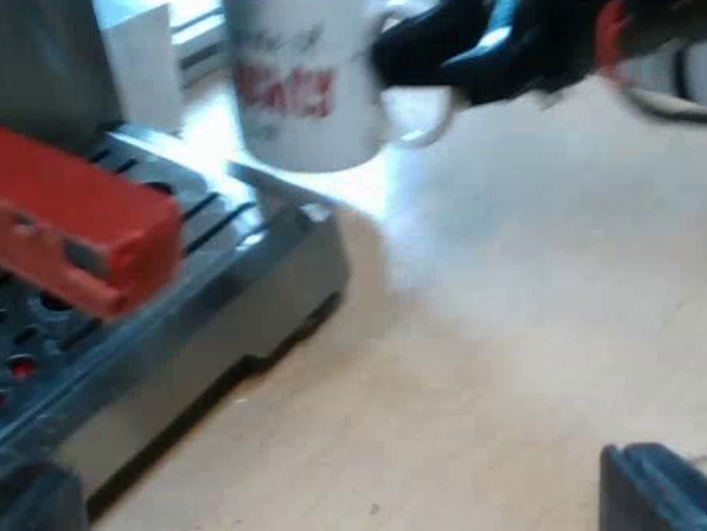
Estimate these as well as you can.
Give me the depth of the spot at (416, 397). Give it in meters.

Somewhere near 0.407 m.

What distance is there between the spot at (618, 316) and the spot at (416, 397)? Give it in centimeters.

Best guess: 11.3 cm.

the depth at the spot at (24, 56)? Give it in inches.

About 16.2 in.

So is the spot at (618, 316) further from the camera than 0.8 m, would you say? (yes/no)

no

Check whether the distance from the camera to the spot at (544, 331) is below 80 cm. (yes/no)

yes

